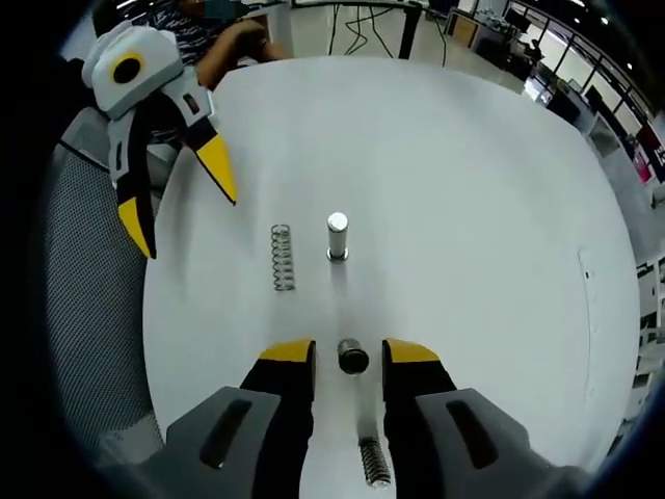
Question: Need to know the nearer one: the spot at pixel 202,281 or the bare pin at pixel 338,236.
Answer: bare pin at pixel 338,236

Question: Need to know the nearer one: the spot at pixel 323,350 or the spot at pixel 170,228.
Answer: spot at pixel 323,350

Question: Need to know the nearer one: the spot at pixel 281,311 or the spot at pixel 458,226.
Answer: spot at pixel 281,311

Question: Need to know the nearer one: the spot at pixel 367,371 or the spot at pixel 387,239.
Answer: spot at pixel 367,371

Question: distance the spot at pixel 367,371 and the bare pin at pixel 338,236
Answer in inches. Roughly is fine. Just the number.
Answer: 4

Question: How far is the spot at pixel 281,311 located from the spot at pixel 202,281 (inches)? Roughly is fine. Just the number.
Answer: 3

